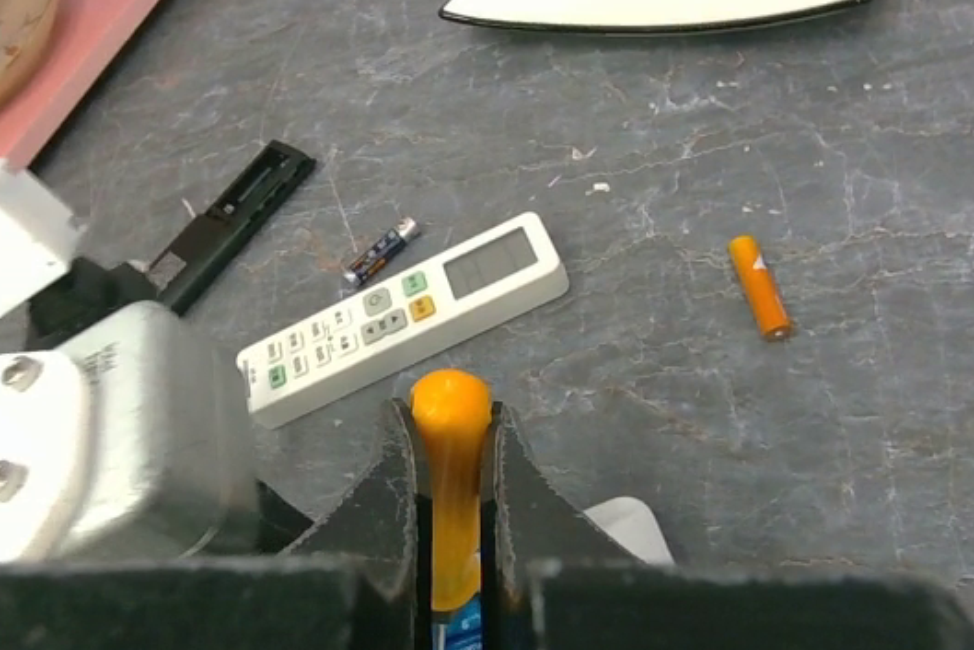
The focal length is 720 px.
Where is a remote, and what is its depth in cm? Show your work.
Position in the image: (503, 271)
Endpoints: (381, 284), (417, 361)
Size in pixels = √((417 - 381)² + (361 - 284)²) = 85 px
Physical size ≈ 3.7 cm
Distance from the camera = focal length × physical size / size in pixels = 720 × 3.7 / 85 = 31.3 cm
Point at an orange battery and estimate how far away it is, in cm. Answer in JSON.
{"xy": [757, 280], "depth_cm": 26.3}
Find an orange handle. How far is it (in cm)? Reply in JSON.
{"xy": [450, 400], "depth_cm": 12.9}
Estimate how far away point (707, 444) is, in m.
0.25
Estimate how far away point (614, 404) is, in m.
0.27
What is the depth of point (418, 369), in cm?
30.7
